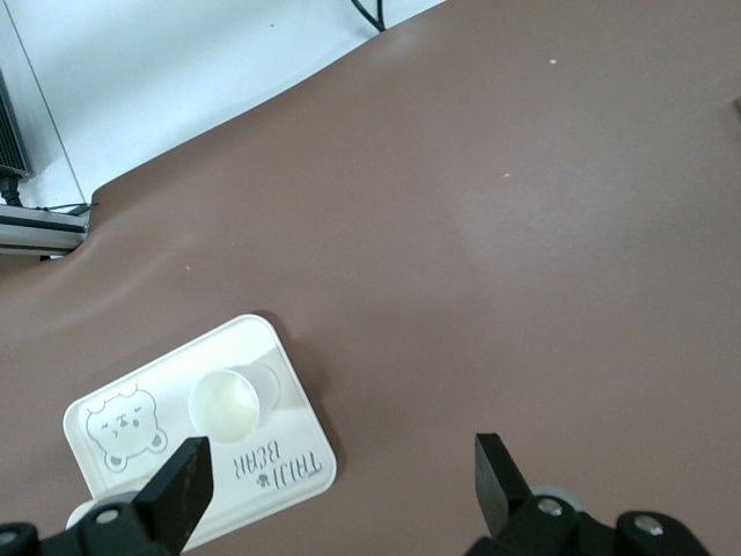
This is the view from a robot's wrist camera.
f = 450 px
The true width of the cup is 9.8 cm.
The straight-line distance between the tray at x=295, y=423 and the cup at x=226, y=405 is 8.1 cm.
